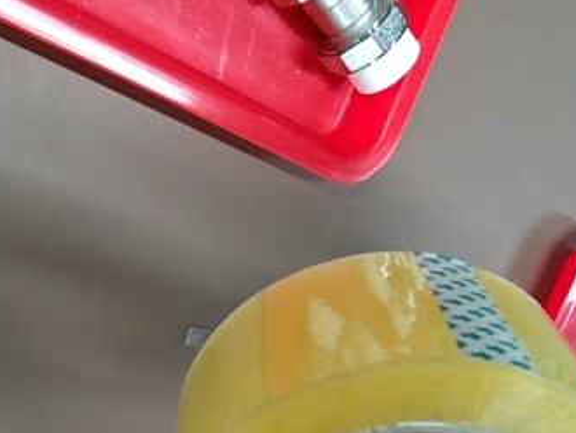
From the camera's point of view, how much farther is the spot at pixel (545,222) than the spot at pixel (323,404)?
~418 mm

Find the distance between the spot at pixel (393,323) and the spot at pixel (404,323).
~2 mm

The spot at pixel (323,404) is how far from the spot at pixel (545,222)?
~461 mm

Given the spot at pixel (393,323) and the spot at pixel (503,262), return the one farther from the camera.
the spot at pixel (503,262)

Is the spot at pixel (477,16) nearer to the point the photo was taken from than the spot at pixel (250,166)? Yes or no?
no

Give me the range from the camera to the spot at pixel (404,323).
~131 mm

